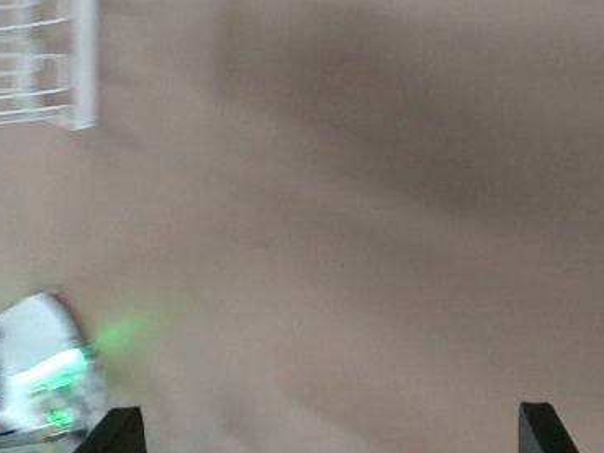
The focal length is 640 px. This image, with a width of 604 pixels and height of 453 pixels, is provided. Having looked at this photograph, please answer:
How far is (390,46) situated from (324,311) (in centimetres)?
28.9

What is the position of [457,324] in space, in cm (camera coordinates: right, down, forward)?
(14.6, 9.1, 58.6)

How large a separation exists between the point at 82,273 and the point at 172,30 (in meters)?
0.419

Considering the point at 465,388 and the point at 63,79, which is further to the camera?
the point at 63,79

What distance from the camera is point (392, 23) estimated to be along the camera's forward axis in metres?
0.545

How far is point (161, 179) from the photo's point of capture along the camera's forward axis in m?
0.802

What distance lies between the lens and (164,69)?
74.6 centimetres

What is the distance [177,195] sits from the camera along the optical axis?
78.9 centimetres

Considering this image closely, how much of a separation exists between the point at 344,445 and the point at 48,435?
563 mm

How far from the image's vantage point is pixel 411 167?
572mm

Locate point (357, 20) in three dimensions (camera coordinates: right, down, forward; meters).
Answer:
(0.051, -0.189, 0.566)

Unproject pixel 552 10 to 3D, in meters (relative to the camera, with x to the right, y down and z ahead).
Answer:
(0.191, -0.165, 0.457)

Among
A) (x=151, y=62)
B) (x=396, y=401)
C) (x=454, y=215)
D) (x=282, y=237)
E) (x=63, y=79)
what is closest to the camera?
(x=454, y=215)

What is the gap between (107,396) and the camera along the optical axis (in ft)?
3.340

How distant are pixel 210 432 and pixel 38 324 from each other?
1.039ft

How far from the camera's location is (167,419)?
0.930 meters

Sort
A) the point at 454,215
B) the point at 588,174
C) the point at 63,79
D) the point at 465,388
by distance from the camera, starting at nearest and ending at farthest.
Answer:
1. the point at 588,174
2. the point at 454,215
3. the point at 465,388
4. the point at 63,79

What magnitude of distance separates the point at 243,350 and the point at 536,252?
398 millimetres

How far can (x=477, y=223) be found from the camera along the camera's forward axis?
0.545m

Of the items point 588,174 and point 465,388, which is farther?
point 465,388

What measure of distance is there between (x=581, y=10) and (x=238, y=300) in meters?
0.496

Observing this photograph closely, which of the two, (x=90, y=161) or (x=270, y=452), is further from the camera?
(x=90, y=161)

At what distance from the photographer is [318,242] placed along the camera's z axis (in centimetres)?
66.6
